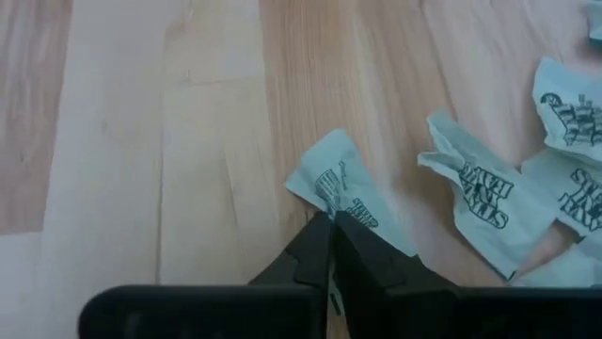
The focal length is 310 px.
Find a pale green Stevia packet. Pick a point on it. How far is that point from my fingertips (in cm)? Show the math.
Where the fingertips would meet: pixel (331, 223), depth: about 10.9 cm
Pale green Stevia packet: pixel (504, 211), depth: about 10.8 cm
Ahead = object depth - fingertip depth = 10.8 - 10.9 = -0.1 cm
Right of the fingertips: about 6.2 cm
Down from the fingertips: about -0.4 cm
Straight-line distance = sqrt(ahead^2 + right^2 + down^2) = sqrt((-0.1)^2 + 6.2^2 + (-0.4)^2) = 6.2 cm
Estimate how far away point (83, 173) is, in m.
0.12
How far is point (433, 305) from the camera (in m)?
0.04
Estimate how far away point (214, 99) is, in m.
0.12
